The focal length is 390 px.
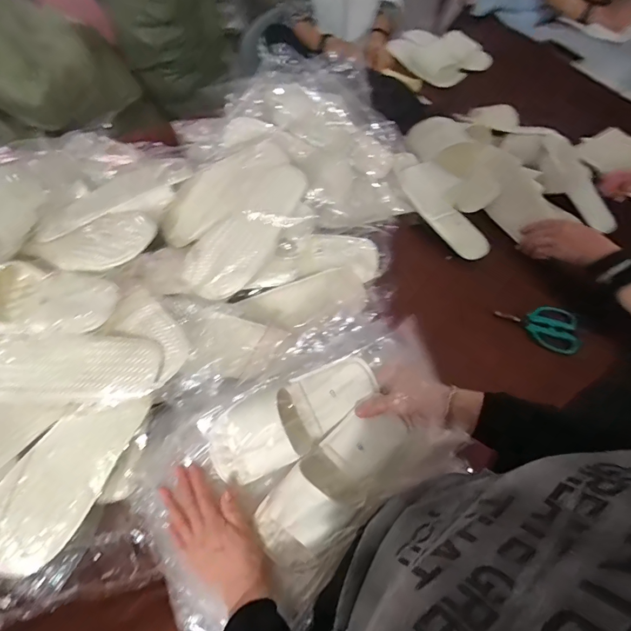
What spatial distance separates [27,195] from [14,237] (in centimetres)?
7.5

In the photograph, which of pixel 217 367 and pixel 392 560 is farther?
pixel 217 367

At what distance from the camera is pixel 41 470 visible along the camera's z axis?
0.467 metres

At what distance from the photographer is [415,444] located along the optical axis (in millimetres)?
490

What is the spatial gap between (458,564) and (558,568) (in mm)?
55

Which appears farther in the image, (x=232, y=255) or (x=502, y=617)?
(x=232, y=255)

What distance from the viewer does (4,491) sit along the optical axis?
1.486 ft

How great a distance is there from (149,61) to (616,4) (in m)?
1.957

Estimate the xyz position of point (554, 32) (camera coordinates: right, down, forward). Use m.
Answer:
(0.925, -1.099, 1.509)

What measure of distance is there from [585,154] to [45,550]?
1.260m

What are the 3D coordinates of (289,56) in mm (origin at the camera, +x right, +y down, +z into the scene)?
(-48, -467, 695)

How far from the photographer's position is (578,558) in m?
0.207

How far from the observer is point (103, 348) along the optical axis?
48.7cm

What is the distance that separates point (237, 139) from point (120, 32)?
143.9 cm

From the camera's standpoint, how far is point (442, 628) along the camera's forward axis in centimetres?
20.9

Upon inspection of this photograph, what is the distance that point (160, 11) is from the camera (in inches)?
61.77

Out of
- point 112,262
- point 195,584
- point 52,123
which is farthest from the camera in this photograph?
point 52,123

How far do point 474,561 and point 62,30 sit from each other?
199.1 cm

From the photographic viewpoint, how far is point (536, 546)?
0.739 feet

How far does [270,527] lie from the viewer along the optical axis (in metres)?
0.486

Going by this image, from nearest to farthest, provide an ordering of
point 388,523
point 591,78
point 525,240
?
point 388,523
point 525,240
point 591,78

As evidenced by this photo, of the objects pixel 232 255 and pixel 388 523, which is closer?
pixel 388 523

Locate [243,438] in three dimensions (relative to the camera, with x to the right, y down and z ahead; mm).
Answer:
(-87, 150, 471)
